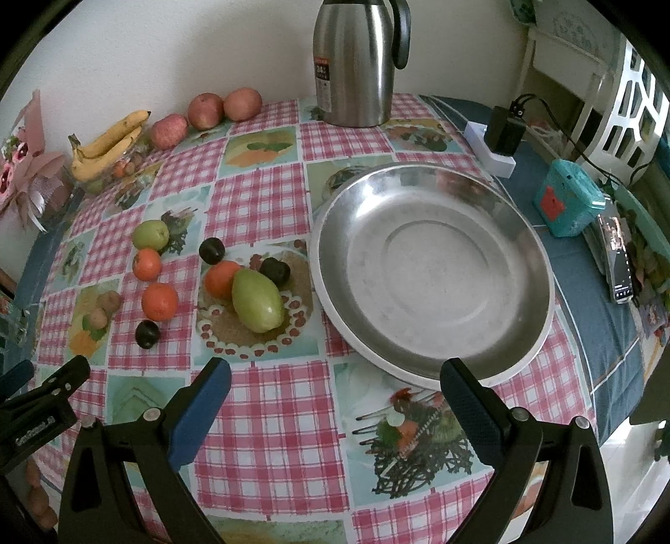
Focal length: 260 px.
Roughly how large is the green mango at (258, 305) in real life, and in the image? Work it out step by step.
True span ~ 5.3 cm
Endpoints: (243, 268), (269, 330)
Span in pixels = sqrt((269 - 243)**2 + (330 - 268)**2) = 67 px
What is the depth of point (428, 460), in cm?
15.1
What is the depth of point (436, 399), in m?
0.176
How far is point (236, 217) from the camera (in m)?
0.270
